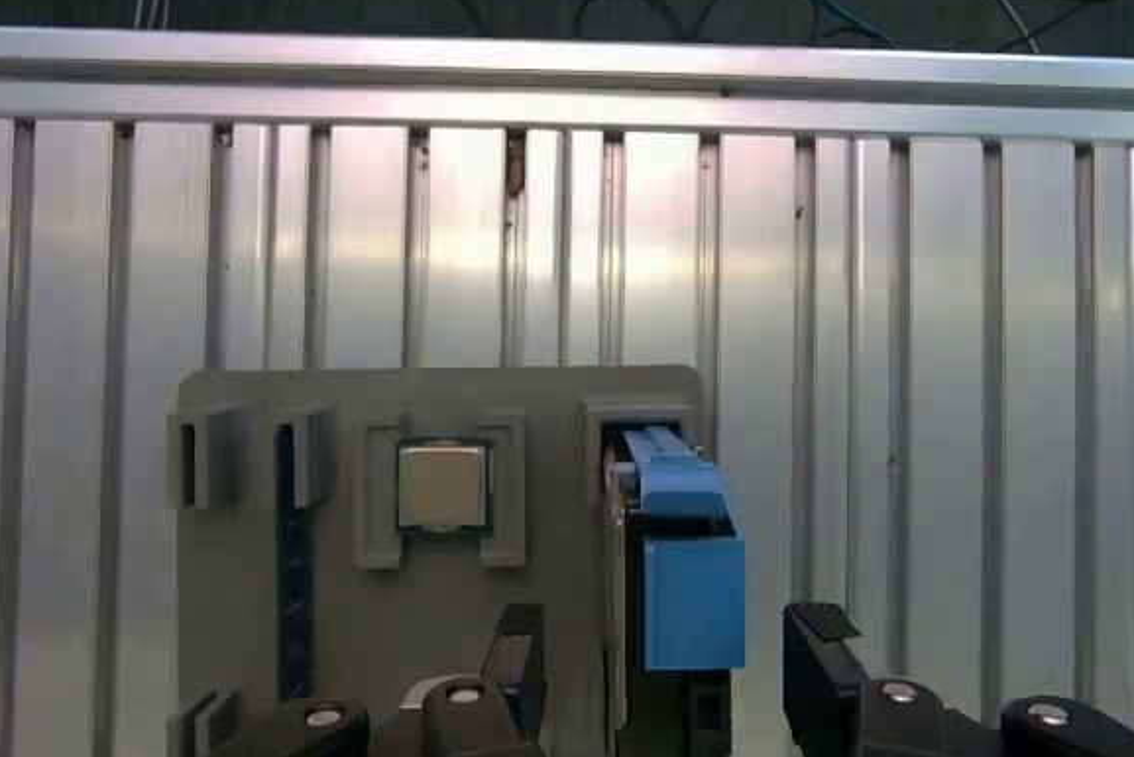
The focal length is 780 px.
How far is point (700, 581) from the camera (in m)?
0.16
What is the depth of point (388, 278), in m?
0.32
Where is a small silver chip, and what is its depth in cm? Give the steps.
Position in the image: (443, 476)
Edges: (397, 486), (486, 486)
Size in the image = 486 - 397 = 89 px
Physical size ≈ 3.3 cm
Distance from the camera = focal length × physical size / size in the image = 780 × 3.3 / 89 = 28.9 cm
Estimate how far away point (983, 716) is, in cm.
31.6
